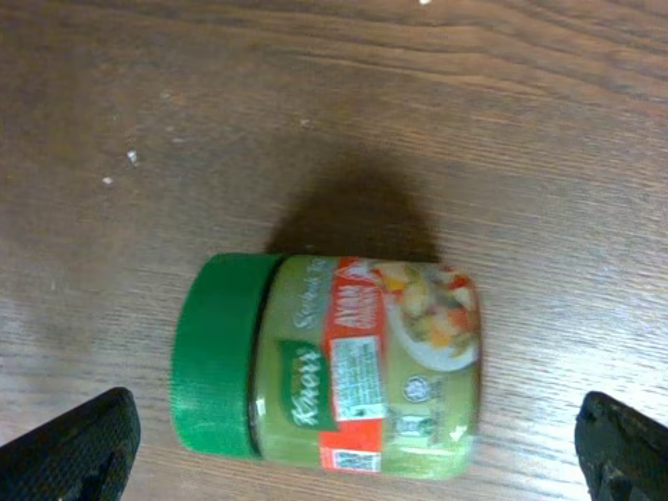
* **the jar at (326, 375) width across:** 86 mm
